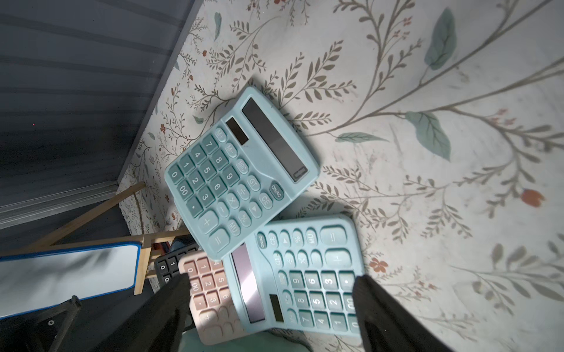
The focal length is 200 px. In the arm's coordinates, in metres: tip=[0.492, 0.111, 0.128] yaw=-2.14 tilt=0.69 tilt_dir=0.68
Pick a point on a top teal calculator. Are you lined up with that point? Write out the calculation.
Top teal calculator: at (238, 176)
Going straight down, the gripper lands at: (353, 203)
Gap right in the image ≈ -0.114 m
Gap up in the image ≈ 0.013 m
Image right, in the arm's axes = (cos(yaw), sin(yaw)) = (cos(-2.14), sin(-2.14)) = (-0.539, -0.842)
Image up, in the arm's axes = (-sin(yaw), cos(yaw)) = (0.842, -0.539)
Move = gap right × image right + gap up × image up = -0.114 × (-0.539, -0.842) + 0.013 × (0.842, -0.539) = (0.072, 0.089) m
New position = tip + move = (0.492, 0.111) + (0.072, 0.089) = (0.564, 0.200) m
Length of the move = √(0.072² + 0.089²) = 0.114 m
Lined up (within 0.02 m)? 0.114 ≥ 0.02, so no
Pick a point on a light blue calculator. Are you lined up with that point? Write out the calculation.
Light blue calculator: at (292, 270)
Going straight down, the gripper lands at: (353, 203)
Gap right in the image ≈ -0.048 m
Gap up in the image ≈ -0.078 m
Image right, in the arm's axes = (cos(yaw), sin(yaw)) = (cos(-2.14), sin(-2.14)) = (-0.539, -0.842)
Image up, in the arm's axes = (-sin(yaw), cos(yaw)) = (0.842, -0.539)
Move = gap right × image right + gap up × image up = -0.048 × (-0.539, -0.842) + (-0.078) × (0.842, -0.539) = (-0.040, 0.082) m
New position = tip + move = (0.492, 0.111) + (-0.040, 0.082) = (0.452, 0.193) m
Length of the move = √((-0.040)² + 0.082²) = 0.091 m
Lined up (within 0.02 m)? 0.091 ≥ 0.02, so no
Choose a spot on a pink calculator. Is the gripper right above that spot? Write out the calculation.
Pink calculator: at (212, 308)
Going straight down, the gripper lands at: (353, 203)
Gap right in the image ≈ -0.141 m
Gap up in the image ≈ -0.153 m
Image right, in the arm's axes = (cos(yaw), sin(yaw)) = (cos(-2.14), sin(-2.14)) = (-0.539, -0.842)
Image up, in the arm's axes = (-sin(yaw), cos(yaw)) = (0.842, -0.539)
Move = gap right × image right + gap up × image up = -0.141 × (-0.539, -0.842) + (-0.153) × (0.842, -0.539) = (-0.053, 0.201) m
New position = tip + move = (0.492, 0.111) + (-0.053, 0.201) = (0.439, 0.312) m
Length of the move = √((-0.053)² + 0.201²) = 0.208 m
Lined up (within 0.02 m)? 0.208 ≥ 0.02, so no
